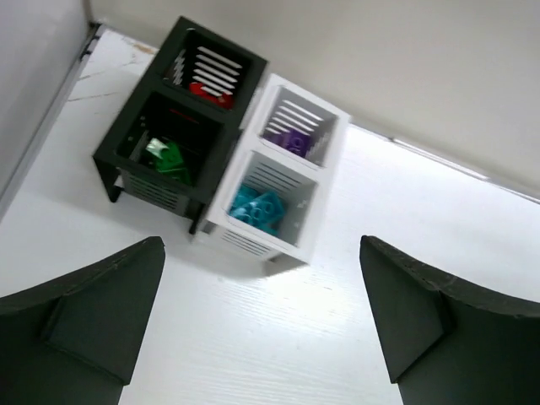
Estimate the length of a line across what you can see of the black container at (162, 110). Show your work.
True span: about 10.7 cm
Edges: (128, 99), (231, 153)
Span in the image = sqrt((231 - 128)^2 + (153 - 99)^2) = 116 px
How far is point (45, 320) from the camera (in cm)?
7.4
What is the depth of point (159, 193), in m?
0.347
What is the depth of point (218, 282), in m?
0.410
